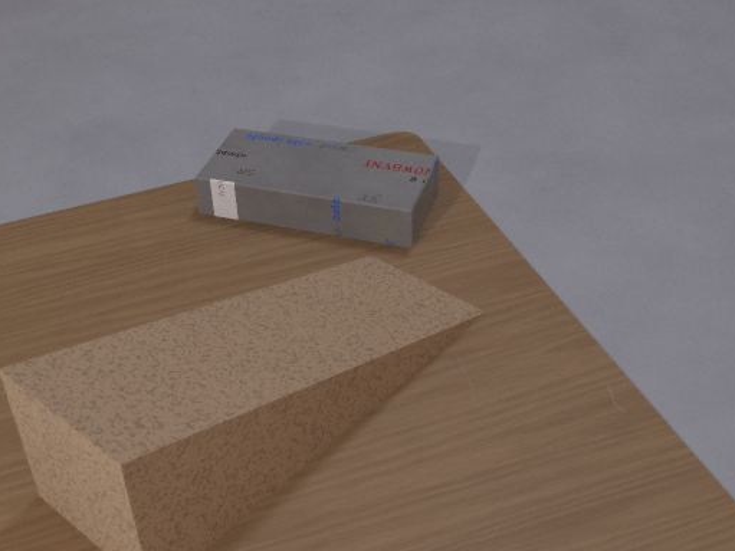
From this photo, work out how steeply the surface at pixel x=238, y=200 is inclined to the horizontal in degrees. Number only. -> 90
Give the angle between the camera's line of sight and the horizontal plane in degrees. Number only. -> 38
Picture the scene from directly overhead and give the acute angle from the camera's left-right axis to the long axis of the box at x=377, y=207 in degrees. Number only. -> 18
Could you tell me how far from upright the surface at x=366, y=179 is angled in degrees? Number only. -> 90
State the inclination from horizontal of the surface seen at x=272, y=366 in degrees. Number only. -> 19
